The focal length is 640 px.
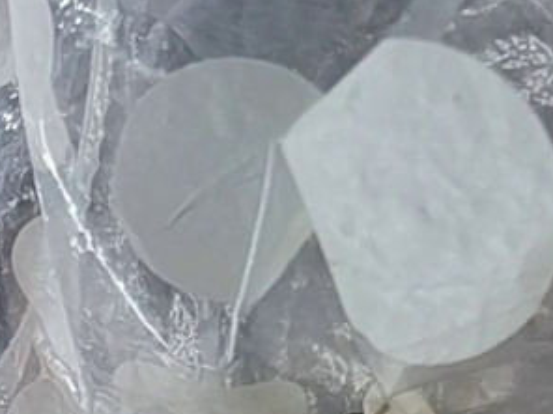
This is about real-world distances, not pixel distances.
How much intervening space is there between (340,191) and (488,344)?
0.045 m

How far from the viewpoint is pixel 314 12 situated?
0.478 ft

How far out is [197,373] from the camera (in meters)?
0.142

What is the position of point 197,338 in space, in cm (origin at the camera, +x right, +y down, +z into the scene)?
(-1.8, 3.0, 14.3)

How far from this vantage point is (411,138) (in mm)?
128

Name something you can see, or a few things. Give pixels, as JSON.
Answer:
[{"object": "bag", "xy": [411, 133]}]

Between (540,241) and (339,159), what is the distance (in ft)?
0.153

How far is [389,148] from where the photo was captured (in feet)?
0.427

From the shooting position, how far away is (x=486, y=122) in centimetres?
12.0

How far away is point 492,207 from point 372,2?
57mm

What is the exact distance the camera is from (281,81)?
14.6cm

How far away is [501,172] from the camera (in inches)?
4.62

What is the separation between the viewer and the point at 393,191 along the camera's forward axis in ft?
0.422

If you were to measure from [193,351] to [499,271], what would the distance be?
70mm

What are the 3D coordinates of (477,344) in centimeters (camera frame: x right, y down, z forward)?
(3.7, 2.7, 11.5)
